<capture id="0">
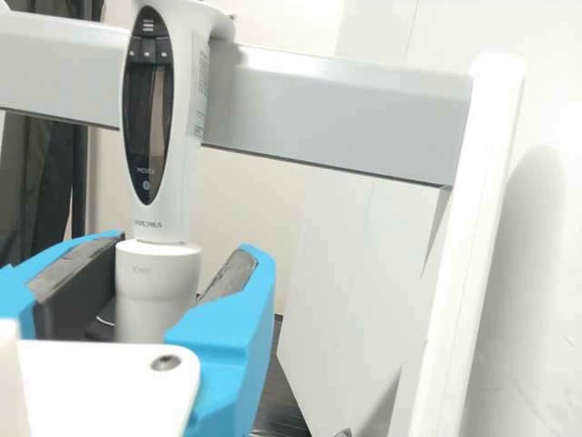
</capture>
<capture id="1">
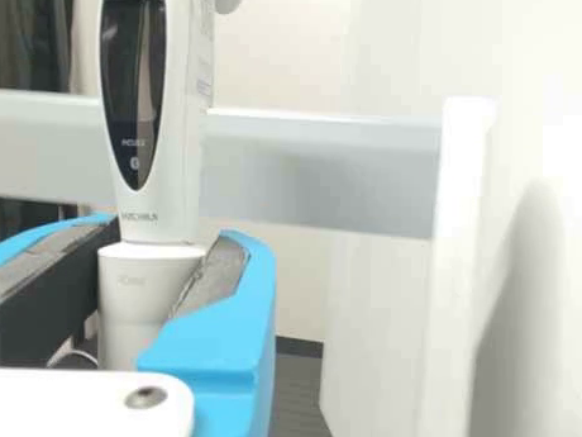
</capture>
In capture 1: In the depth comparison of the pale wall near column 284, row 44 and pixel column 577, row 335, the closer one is pixel column 577, row 335.
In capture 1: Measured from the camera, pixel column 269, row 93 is 1.05m away.
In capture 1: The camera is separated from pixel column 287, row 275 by 1.10m.
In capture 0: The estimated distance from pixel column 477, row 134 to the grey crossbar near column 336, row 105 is 0.06m.
